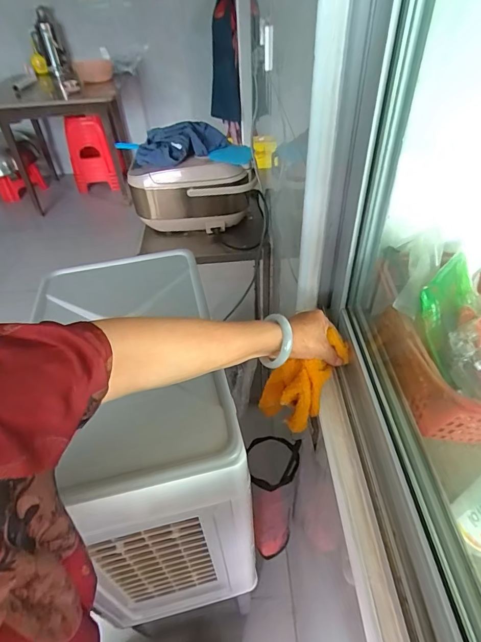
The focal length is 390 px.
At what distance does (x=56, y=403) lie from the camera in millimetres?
289

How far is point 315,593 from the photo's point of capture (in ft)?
3.734

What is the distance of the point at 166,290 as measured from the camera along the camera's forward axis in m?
0.726

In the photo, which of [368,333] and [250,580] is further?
[250,580]

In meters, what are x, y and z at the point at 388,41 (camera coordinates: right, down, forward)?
(0.138, -0.260, 0.360)

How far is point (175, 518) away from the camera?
0.526 metres

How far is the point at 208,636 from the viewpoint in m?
1.098

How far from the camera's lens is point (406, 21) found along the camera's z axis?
35.3 centimetres

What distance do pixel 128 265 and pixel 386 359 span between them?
0.511m

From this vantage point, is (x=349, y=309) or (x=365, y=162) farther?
(x=349, y=309)

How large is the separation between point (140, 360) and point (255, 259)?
0.810 metres

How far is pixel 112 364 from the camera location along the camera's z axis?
0.365 metres

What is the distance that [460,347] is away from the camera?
17.49 inches

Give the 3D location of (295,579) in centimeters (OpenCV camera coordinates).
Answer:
(16.6, 78.1, 116.8)

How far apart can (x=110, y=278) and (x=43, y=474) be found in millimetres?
521

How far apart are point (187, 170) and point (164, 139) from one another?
0.105 metres

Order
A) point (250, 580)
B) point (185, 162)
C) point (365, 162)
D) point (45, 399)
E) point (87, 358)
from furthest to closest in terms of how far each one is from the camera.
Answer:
1. point (185, 162)
2. point (250, 580)
3. point (365, 162)
4. point (87, 358)
5. point (45, 399)

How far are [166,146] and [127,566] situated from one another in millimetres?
1001

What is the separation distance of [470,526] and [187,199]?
1.015m

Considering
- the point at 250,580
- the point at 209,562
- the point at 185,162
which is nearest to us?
the point at 209,562

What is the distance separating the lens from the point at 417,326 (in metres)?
0.469

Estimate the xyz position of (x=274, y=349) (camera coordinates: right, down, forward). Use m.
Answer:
(0.043, 0.037, 0.493)
